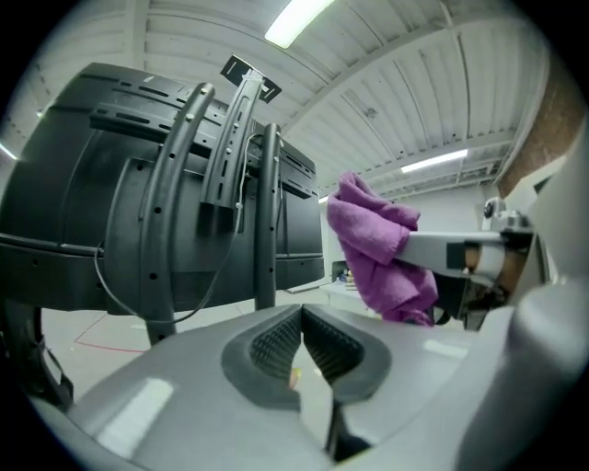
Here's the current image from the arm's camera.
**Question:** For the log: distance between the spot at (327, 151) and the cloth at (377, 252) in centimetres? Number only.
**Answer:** 265.5

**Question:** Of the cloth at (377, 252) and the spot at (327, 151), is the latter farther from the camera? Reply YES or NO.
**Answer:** YES

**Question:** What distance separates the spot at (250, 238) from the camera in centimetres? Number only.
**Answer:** 37.0

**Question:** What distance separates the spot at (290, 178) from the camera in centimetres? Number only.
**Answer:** 45.8

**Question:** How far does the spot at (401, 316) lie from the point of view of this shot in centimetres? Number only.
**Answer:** 10.4

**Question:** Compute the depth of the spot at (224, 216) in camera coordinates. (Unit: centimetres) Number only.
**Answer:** 31.6

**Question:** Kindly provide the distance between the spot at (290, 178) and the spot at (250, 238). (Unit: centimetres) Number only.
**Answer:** 24.8

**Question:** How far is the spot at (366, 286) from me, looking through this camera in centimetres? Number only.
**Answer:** 11.9

